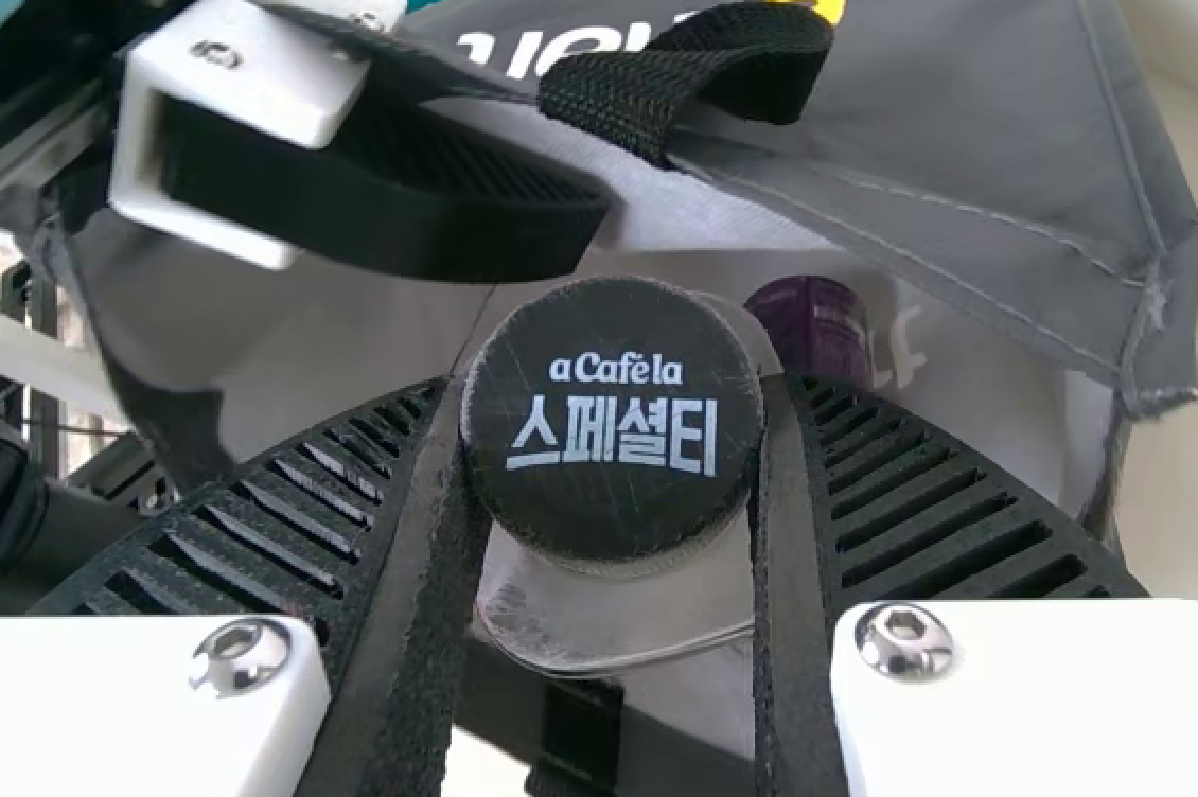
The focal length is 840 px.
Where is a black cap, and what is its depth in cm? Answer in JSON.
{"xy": [609, 405], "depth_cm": 10.4}
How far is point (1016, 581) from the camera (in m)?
0.075
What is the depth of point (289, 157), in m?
0.158
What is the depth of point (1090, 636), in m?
0.063
